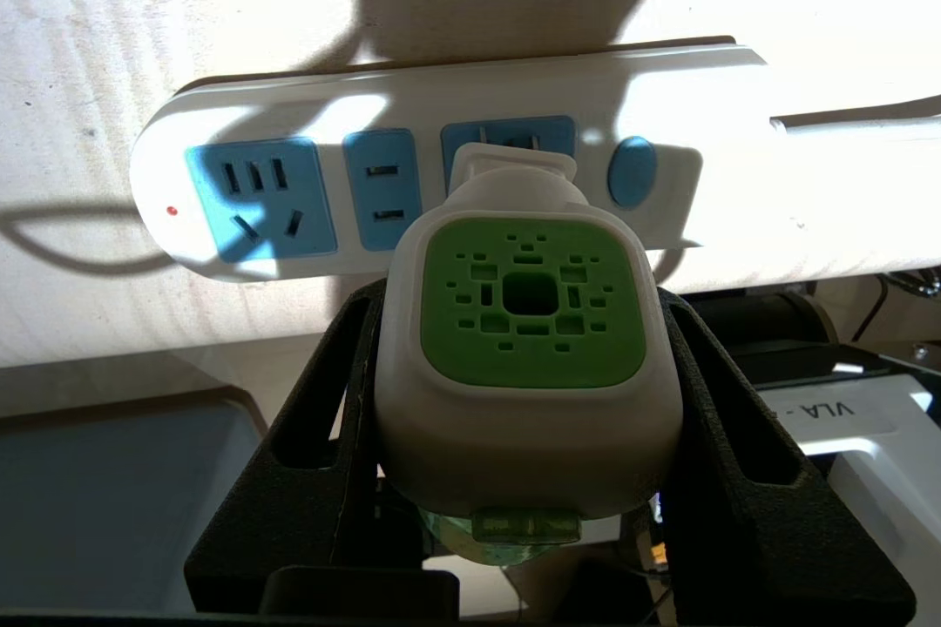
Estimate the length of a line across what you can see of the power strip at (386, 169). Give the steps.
True span ≈ 18.3 cm
Opposite edges: (133, 189), (773, 140)
Span in the image = sqrt((773 - 133)^2 + (189 - 140)^2) = 642 px
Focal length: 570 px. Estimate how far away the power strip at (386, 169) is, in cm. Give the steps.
Distance from the camera = focal length * true span / span in the image = 570 * 18.3 / 642 = 16.2 cm
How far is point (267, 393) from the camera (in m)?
1.35
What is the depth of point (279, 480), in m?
0.07
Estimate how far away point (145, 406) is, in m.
1.34
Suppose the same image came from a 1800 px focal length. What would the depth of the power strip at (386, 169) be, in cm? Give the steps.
Distance from the camera = focal length * true span / span in the image = 1800 * 18.3 / 642 = 51.3 cm
